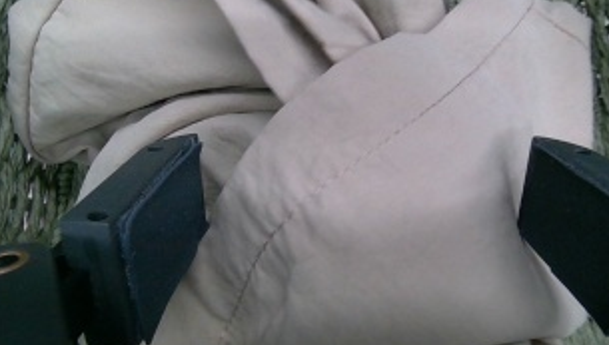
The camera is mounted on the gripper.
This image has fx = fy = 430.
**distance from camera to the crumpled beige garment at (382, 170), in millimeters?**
97

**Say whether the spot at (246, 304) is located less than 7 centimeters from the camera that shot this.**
nope

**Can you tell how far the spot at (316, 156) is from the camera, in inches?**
3.9

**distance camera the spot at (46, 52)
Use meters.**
0.132

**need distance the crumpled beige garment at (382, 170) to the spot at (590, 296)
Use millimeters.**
47

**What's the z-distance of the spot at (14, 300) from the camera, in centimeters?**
6.2

